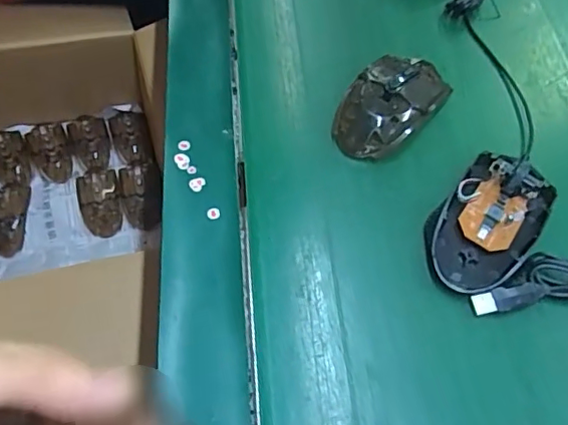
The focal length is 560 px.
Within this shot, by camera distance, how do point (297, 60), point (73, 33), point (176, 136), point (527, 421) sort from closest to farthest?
point (527, 421) → point (176, 136) → point (297, 60) → point (73, 33)

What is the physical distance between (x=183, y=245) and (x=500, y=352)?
201mm

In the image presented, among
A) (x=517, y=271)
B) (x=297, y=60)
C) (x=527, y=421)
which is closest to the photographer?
(x=527, y=421)

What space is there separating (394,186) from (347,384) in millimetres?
144

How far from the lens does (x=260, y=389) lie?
315 millimetres

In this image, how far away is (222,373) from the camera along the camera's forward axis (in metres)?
0.311

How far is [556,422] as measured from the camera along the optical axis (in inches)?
12.06

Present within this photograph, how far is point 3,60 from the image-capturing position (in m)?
0.789

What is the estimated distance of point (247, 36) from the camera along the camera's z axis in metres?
0.465

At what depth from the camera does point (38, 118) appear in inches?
35.23

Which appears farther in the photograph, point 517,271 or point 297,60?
point 297,60

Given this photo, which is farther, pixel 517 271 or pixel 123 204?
pixel 123 204

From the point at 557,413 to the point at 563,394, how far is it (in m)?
0.012

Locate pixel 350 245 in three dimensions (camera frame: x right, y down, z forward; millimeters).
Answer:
(43, 21, 361)

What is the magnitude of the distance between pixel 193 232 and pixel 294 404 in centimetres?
12.4

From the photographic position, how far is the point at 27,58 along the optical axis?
79.7 centimetres

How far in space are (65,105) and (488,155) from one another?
28.00 inches

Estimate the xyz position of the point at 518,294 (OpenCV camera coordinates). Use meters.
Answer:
(0.142, 0.050, 0.337)

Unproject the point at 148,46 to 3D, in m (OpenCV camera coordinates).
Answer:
(-0.201, -0.246, 0.825)

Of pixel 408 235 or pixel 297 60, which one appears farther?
pixel 297 60

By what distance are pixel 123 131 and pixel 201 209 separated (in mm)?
586

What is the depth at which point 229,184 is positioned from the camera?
1.252ft

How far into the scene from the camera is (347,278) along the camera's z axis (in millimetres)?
349
